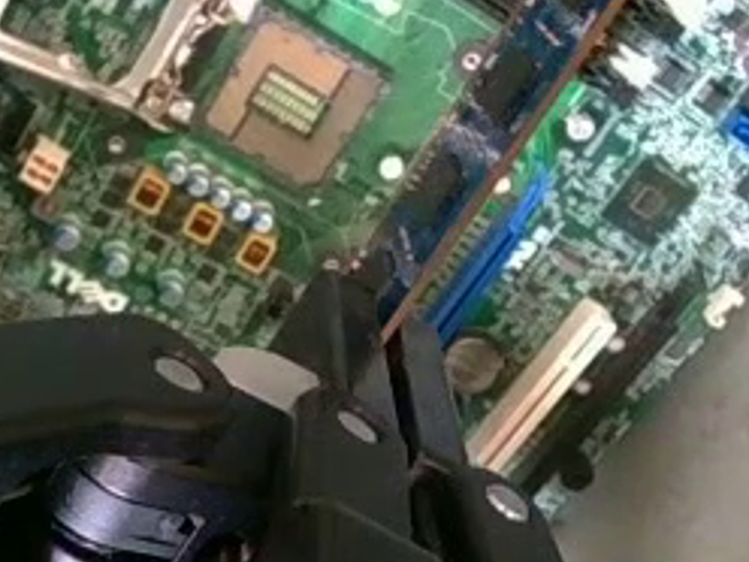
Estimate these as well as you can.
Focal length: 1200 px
Jaw opening for the processor chip located at (294, 95)?

About 0.039 m across.

How far is the processor chip located at (294, 95) from me, looking through this camera?

0.344 m, roughly.

